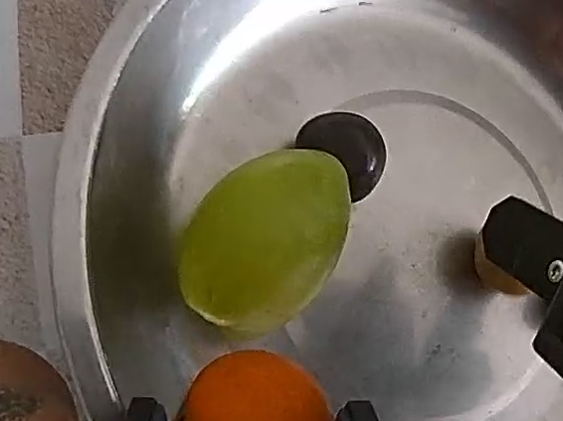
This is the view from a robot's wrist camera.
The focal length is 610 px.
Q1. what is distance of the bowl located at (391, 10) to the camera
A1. 7.9 inches

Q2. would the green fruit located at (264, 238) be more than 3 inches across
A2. Nope

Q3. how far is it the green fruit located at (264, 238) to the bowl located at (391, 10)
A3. 4.4 inches

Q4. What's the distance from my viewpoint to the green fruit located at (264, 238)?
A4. 5.6 inches

